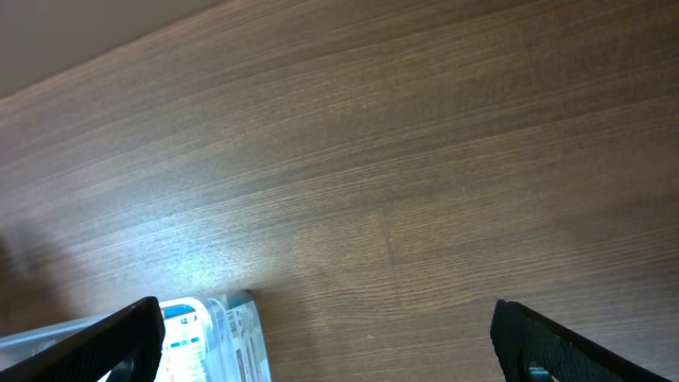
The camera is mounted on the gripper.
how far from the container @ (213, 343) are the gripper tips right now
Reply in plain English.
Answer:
Distance from the claw tips to the container is estimated at 219 mm.
